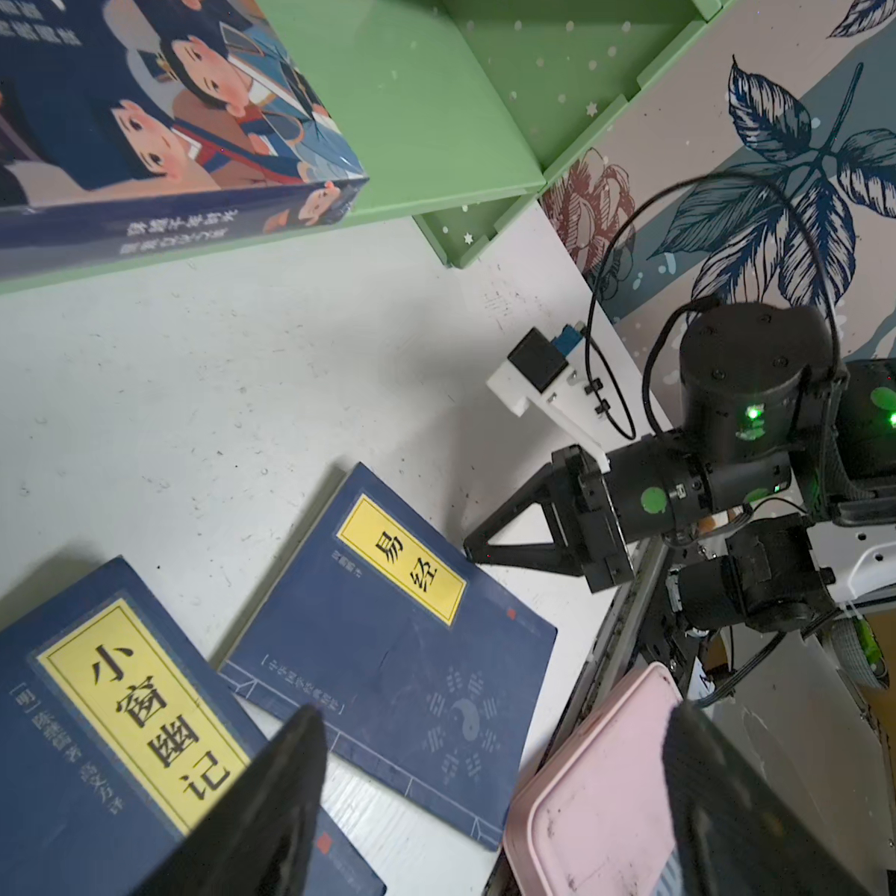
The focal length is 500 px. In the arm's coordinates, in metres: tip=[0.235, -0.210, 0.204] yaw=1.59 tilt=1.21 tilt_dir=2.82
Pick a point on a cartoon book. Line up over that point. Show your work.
Cartoon book: at (6, 138)
Where the gripper would land: (197, 780)
Error right in the picture: about -0.115 m
Error up in the picture: about 0.108 m
Picture right, in the arm's axes = (cos(yaw), sin(yaw)) = (cos(1.59), sin(1.59)) = (-0.019, 1.000)
Picture up, in the arm's axes = (-sin(yaw), cos(yaw)) = (-1.000, -0.019)
Move = error right * picture right + error up * picture up = -0.115 * (-0.019, 1.000) + 0.108 * (-1.000, -0.019) = (-0.106, -0.117) m
New position = tip + move = (0.235, -0.210) + (-0.106, -0.117) = (0.129, -0.327) m
Distance to move = sqrt((-0.106)^2 + (-0.117)^2) = 0.158 m
Lined up before the move (within 0.02 m)? 0.158 >= 0.02, so no
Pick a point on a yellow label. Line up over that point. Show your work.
Yellow label: at (110, 667)
Where the gripper would land: (197, 780)
Error right in the picture: about -0.042 m
Error up in the picture: about 0.034 m
Picture right, in the arm's axes = (cos(yaw), sin(yaw)) = (cos(1.59), sin(1.59)) = (-0.019, 1.000)
Picture up, in the arm's axes = (-sin(yaw), cos(yaw)) = (-1.000, -0.019)
Move = error right * picture right + error up * picture up = -0.042 * (-0.019, 1.000) + 0.034 * (-1.000, -0.019) = (-0.033, -0.043) m
New position = tip + move = (0.235, -0.210) + (-0.033, -0.043) = (0.202, -0.253) m
Distance to move = sqrt((-0.033)^2 + (-0.043)^2) = 0.054 m
Lined up before the move (within 0.02 m)? 0.054 >= 0.02, so no
